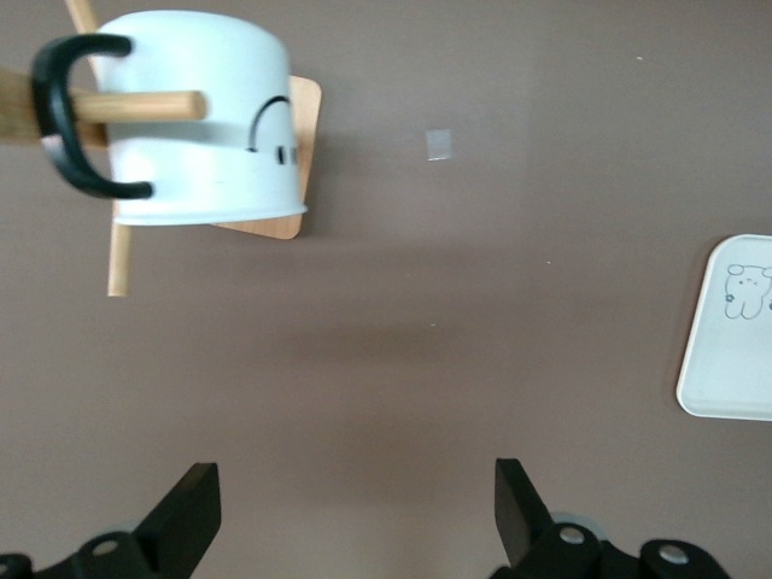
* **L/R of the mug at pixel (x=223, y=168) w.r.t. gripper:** Left
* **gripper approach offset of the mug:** 0.053 metres
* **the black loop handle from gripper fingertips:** 0.181 metres
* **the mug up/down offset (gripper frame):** 0.114 metres up
